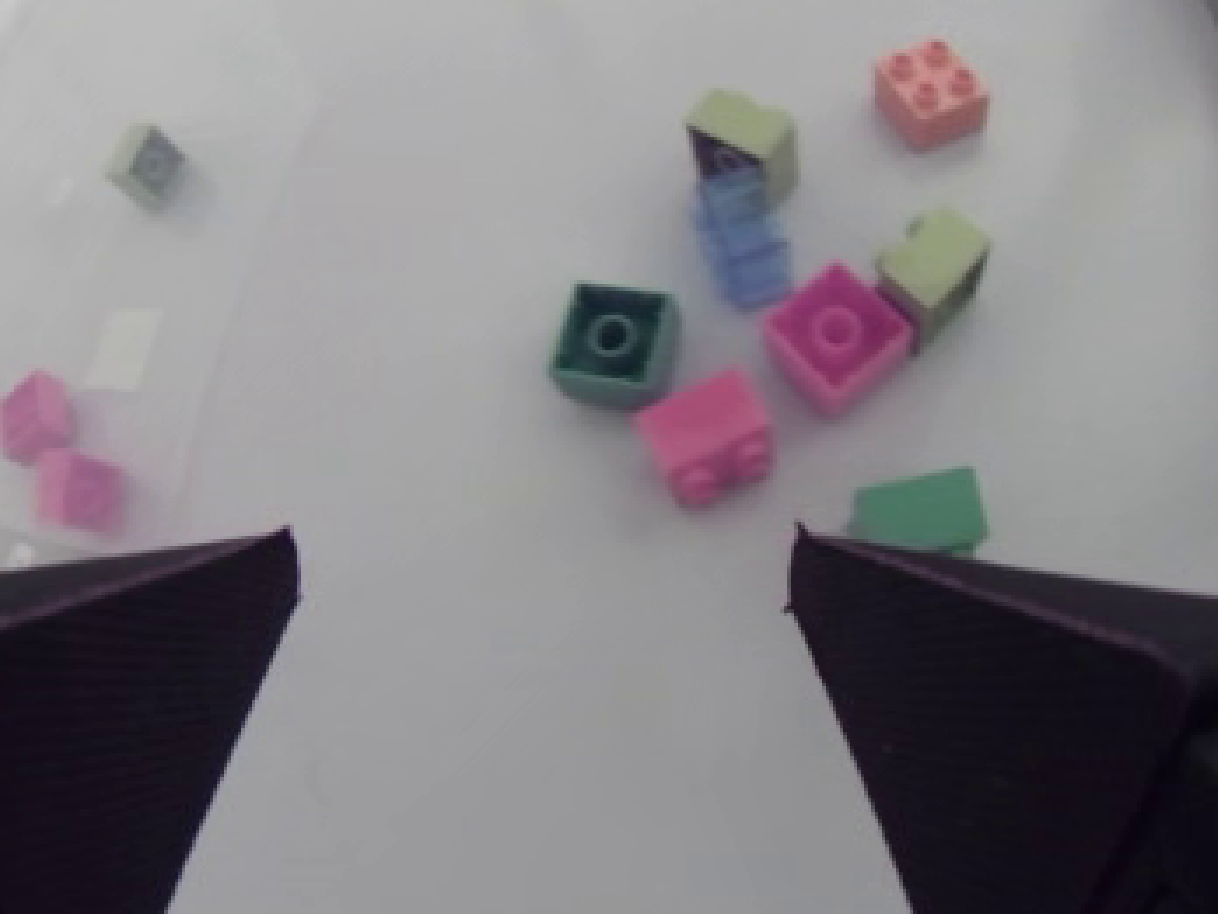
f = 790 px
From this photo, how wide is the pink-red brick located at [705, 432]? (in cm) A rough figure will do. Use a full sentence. The width across the pink-red brick located at [705, 432] works out to 3 centimeters.
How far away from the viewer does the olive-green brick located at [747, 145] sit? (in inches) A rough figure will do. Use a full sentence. In camera coordinates, the olive-green brick located at [747, 145] has a depth of 9 inches.
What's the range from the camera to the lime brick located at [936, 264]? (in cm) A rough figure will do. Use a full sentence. In this image, the depth of the lime brick located at [936, 264] is roughly 20 centimeters.
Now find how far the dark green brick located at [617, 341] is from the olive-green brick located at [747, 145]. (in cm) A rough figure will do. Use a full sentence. distance from the olive-green brick located at [747, 145] to the dark green brick located at [617, 341] is roughly 7 centimeters
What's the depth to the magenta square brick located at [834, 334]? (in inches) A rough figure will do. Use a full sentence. The magenta square brick located at [834, 334] appears at a camera distance of 9 inches.
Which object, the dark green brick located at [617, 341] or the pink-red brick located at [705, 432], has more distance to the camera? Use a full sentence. Given the dark green brick located at [617, 341] and the pink-red brick located at [705, 432], the farther one from the lens is the dark green brick.
